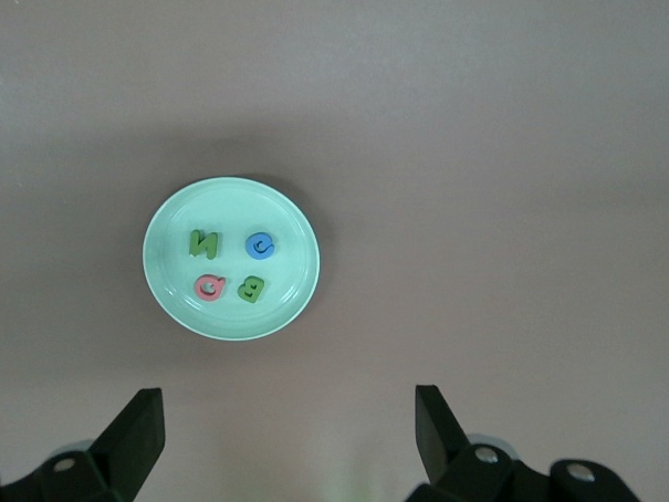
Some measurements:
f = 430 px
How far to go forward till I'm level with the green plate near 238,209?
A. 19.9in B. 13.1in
B. 13.1in
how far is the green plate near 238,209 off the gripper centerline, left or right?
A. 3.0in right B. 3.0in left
B. 3.0in left
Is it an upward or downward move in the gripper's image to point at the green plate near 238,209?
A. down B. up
B. up
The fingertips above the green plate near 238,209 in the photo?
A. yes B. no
B. no
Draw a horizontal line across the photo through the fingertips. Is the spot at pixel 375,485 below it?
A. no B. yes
B. yes
